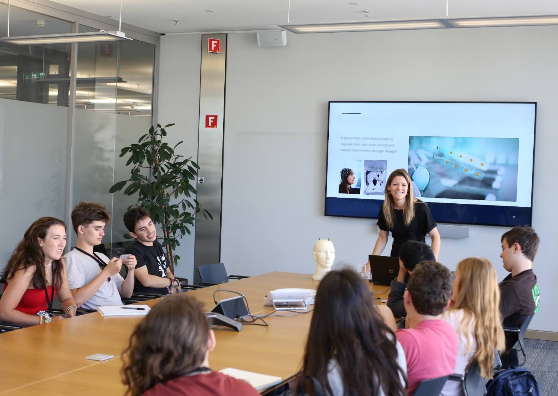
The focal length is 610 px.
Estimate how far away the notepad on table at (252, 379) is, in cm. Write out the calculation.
Edge pixels: (219, 371), (281, 382)
Actual span ≈ 24.3 cm
Span in the image = sqrt((281 - 219)^2 + (382 - 371)^2) = 63 px
Distance from the camera = focal length * actual span / span in the image = 610 * 24.3 / 63 = 235.3 cm
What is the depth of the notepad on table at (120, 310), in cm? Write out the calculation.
Edge pixels: (97, 310), (150, 308)
Actual span ≈ 30.9 cm
Span in the image = sqrt((150 - 97)^2 + (310 - 308)^2) = 53 px
Distance from the camera = focal length * actual span / span in the image = 610 * 30.9 / 53 = 355.6 cm
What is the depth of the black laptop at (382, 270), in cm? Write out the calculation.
Edge pixels: (383, 255), (383, 285)
Actual span ≈ 23.2 cm
Span in the image = 285 - 255 = 30 px
Distance from the camera = focal length * actual span / span in the image = 610 * 23.2 / 30 = 471.7 cm
